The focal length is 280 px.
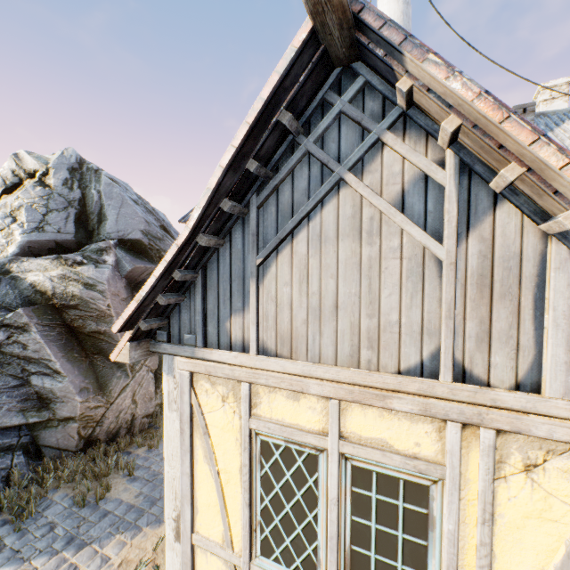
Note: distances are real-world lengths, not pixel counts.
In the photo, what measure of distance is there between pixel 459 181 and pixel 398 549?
2819mm

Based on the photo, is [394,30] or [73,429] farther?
[73,429]

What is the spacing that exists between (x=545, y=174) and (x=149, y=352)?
367 centimetres

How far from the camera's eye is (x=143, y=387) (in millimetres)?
6914

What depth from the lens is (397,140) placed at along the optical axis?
2.11m

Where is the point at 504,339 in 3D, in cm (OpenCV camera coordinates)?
(148, 37, 192)

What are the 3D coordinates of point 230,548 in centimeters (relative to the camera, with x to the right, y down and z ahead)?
(-55, 266, 288)

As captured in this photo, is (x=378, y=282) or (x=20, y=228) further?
(x=20, y=228)

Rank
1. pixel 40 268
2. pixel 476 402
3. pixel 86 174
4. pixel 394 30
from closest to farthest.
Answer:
1. pixel 394 30
2. pixel 476 402
3. pixel 40 268
4. pixel 86 174

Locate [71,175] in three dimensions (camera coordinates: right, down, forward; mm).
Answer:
(-5441, -2783, 7270)

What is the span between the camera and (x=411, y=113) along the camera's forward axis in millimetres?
2064

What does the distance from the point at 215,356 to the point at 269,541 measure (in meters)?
1.81

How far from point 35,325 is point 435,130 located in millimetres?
7158

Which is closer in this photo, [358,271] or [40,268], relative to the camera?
[358,271]

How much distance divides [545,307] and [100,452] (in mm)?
7551

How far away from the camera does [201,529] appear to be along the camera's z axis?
3061mm

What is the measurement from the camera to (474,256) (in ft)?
6.48

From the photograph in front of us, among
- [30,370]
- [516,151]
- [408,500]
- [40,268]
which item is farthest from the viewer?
[40,268]

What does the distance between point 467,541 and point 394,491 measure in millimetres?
534

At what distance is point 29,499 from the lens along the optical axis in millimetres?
4805

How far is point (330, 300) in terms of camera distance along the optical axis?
7.89ft

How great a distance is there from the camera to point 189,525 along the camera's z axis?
3.08 m

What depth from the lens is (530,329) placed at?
1861 mm
